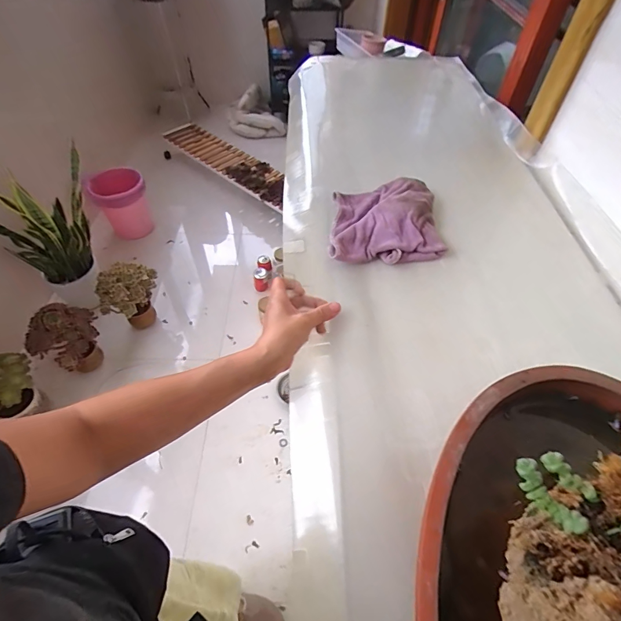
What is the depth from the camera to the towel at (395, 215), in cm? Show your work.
Edge pixels: (328, 248), (447, 248)
Actual size parallel to the image plane ≈ 18.8 cm
Size in the image = 447 − 328 = 119 px
Focal length ≈ 380 px
Distance = focal length × actual size ÷ size in the image = 380 × 18.8 ÷ 119 = 60.0 cm
